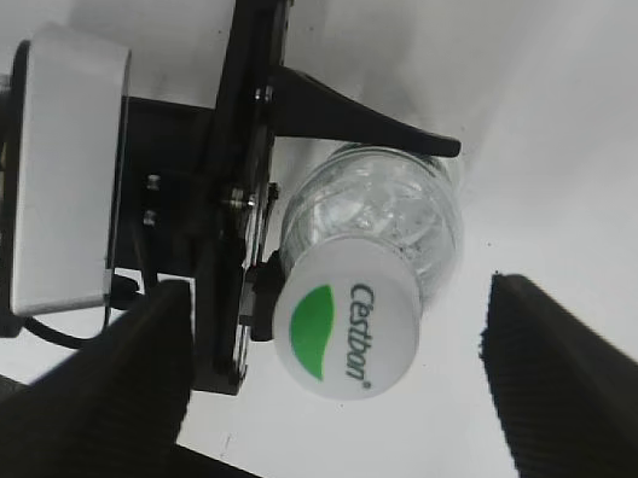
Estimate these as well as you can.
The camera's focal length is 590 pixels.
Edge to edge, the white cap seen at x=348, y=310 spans 0.032 metres.
